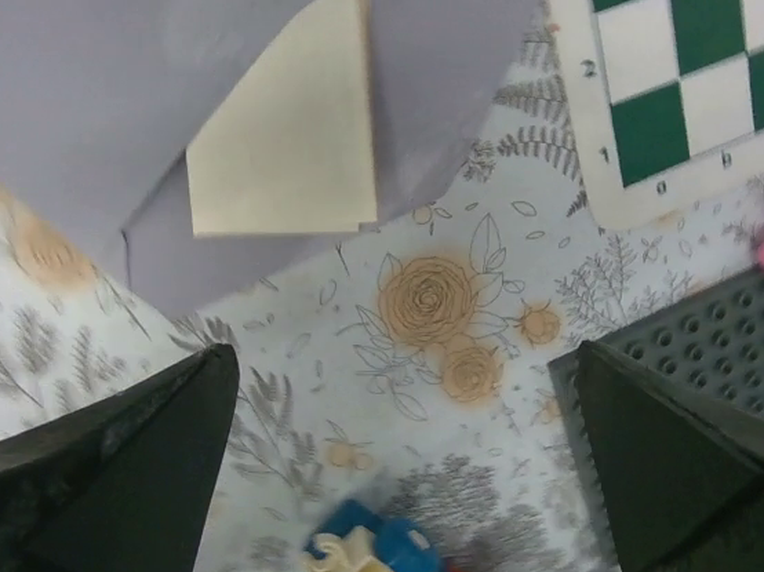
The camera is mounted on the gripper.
the envelope at [68, 54] lateral offset (centimetres): left 11
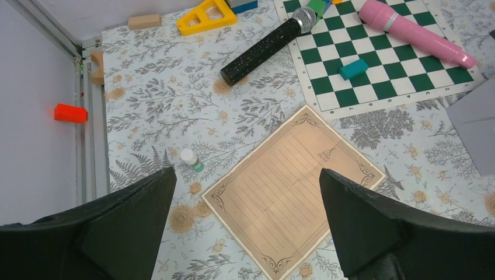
the small glue stick at [188, 154] lateral offset (centimetres): left 9
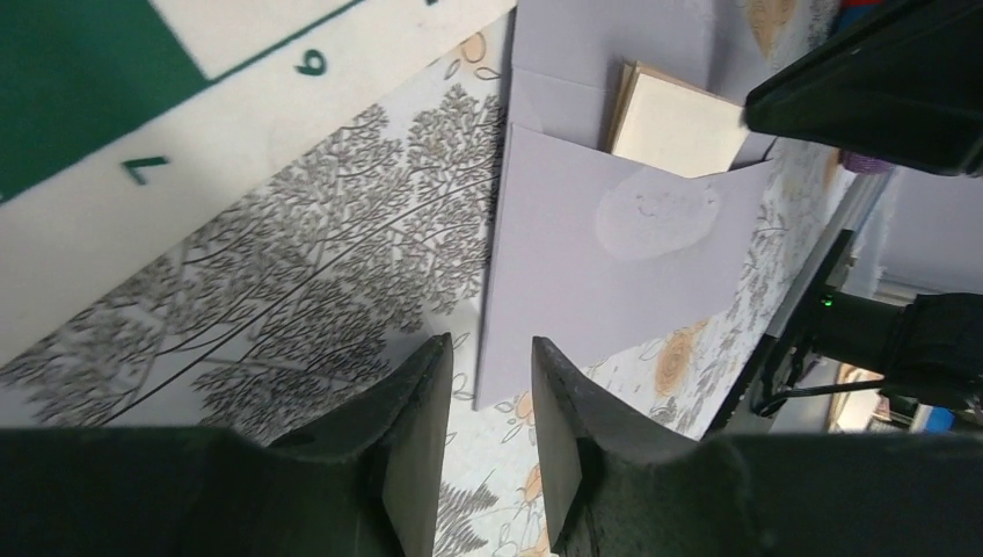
the envelope at [605, 279] lateral offset (centimetres): right 5
